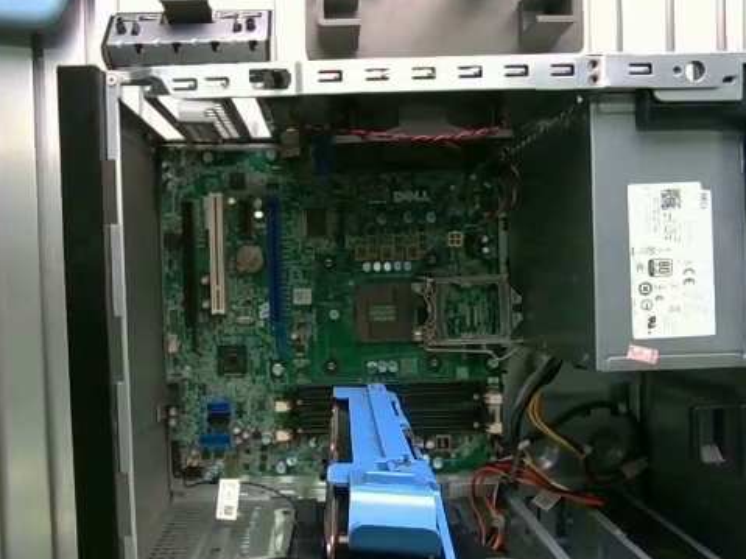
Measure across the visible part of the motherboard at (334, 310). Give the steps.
Actual span ≈ 24.7 cm
Endpoints: (165, 315), (511, 305)
Span in the image = √((511 − 165)² + (315 − 305)²) = 346 px
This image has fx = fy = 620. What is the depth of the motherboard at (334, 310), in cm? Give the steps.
Distance from the camera = focal length × actual span / span in the image = 620 × 24.7 / 346 = 44.3 cm
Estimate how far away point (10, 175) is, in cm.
46.2
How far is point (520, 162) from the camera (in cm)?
41.9
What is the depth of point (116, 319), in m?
0.296
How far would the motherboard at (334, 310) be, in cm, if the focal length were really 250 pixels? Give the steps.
Distance from the camera = focal length × actual span / span in the image = 250 × 24.7 / 346 = 17.8 cm
